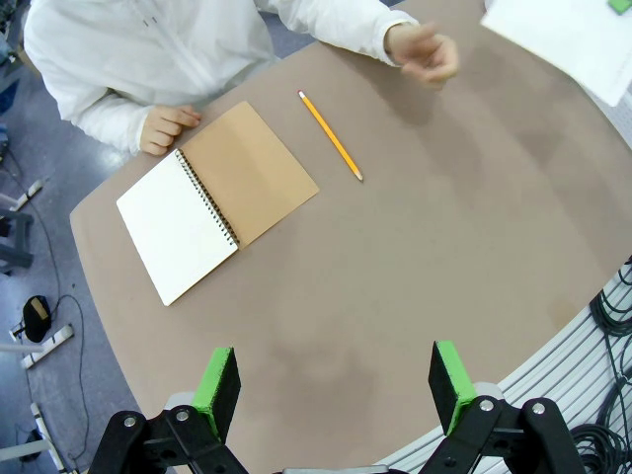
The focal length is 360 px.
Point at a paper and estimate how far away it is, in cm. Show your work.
Position in the image: (258, 183)
Edges: (213, 196), (282, 144)
Span in the image = √((282 − 213)² + (196 − 144)²) = 86 px
Real span ≈ 12.8 cm
Depth = focal length × real span ÷ span in the image = 360 × 12.8 ÷ 86 = 53.6 cm
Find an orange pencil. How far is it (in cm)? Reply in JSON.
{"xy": [352, 165], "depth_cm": 49.0}
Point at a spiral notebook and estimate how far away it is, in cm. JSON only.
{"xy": [218, 192], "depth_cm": 51.7}
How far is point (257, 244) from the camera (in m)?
0.492
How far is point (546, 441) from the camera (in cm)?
6.9
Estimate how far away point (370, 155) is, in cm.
49.4
